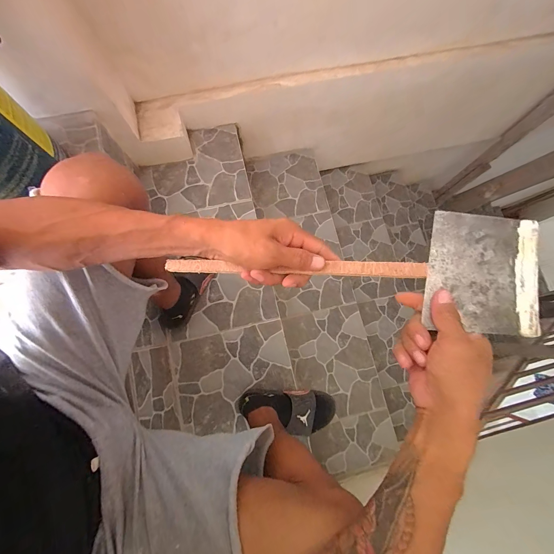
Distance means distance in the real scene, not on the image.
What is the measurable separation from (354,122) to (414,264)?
3.045ft

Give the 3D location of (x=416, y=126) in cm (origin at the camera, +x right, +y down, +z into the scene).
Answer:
(59.1, -63.8, 109.0)

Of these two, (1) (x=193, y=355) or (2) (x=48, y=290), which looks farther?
(1) (x=193, y=355)

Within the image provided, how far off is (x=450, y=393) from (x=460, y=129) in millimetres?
1407

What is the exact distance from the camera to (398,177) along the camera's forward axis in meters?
1.58

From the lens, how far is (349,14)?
705 millimetres

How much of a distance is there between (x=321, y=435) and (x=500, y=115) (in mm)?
1511

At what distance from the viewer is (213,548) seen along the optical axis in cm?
28.0

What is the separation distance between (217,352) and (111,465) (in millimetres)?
415

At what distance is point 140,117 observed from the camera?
2.452 feet

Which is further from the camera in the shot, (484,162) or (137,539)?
(484,162)

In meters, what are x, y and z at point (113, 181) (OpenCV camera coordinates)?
(-0.198, -0.115, 0.312)

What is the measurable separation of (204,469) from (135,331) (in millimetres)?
241

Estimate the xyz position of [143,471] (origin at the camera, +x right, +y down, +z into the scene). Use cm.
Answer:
(-18.7, 27.4, 36.3)

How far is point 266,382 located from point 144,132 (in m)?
0.80

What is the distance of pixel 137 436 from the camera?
39.3 centimetres

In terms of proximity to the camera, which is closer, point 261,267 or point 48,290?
point 261,267

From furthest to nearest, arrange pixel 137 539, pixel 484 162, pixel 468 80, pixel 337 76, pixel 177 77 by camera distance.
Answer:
pixel 484 162
pixel 468 80
pixel 337 76
pixel 177 77
pixel 137 539

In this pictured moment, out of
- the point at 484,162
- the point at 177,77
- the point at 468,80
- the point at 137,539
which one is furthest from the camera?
the point at 484,162

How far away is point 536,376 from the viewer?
1.40 m

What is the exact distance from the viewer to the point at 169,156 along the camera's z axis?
808mm

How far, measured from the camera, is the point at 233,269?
0.961 feet

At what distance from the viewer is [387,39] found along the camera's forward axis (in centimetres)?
77.3
